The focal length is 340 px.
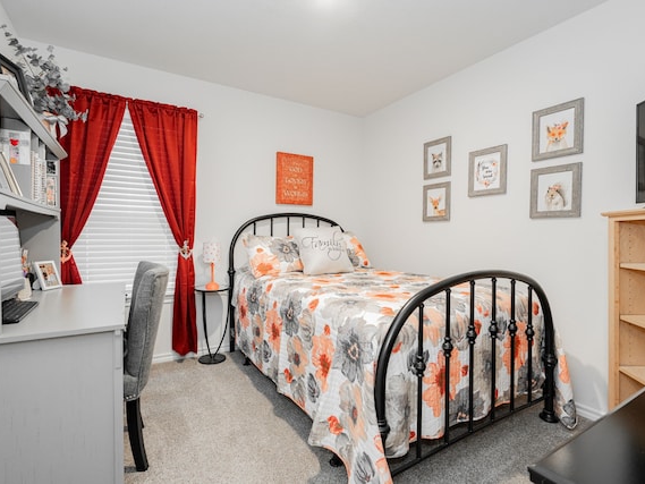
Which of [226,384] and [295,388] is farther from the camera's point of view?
[226,384]

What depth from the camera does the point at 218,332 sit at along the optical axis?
3.12 metres

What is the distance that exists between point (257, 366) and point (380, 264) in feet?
5.81

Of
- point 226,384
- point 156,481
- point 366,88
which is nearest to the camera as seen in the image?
point 156,481

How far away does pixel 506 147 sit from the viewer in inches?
101

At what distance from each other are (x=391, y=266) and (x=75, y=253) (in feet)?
9.13

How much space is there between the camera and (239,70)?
287cm

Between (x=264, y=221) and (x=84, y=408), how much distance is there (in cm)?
239

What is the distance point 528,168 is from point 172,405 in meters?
2.86

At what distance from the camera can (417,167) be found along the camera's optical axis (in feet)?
10.7

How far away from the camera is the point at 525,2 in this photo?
206cm

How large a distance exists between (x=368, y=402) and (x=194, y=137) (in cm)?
253

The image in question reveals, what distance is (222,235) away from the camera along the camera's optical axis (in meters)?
3.13

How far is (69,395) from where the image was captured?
1.09 m

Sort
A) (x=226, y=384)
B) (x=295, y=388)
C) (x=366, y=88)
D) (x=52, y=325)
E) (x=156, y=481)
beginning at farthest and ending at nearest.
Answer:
(x=366, y=88), (x=226, y=384), (x=295, y=388), (x=156, y=481), (x=52, y=325)

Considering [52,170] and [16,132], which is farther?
[52,170]

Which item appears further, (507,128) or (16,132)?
(507,128)

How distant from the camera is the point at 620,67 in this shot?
2005 millimetres

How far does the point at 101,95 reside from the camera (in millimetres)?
2533

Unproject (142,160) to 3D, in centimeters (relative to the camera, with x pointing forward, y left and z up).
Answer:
(278, 149, 67)

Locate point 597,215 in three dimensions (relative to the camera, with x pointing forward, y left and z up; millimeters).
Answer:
(2092, -1635, 154)

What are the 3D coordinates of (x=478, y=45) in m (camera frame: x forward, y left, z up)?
(2.53, -1.13, 1.42)

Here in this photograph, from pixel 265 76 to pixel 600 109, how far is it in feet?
7.89
